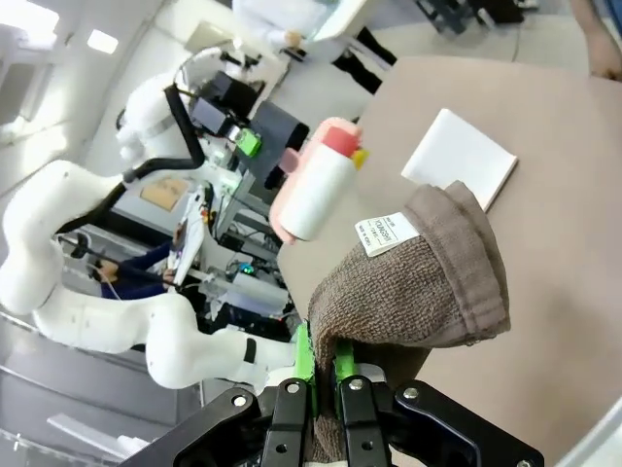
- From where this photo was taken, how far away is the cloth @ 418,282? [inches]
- 4.9 inches.
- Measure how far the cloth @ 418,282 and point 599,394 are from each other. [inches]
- 10.4 inches.
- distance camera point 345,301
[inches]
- 4.8 inches.
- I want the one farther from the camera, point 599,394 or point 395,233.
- Point 599,394.
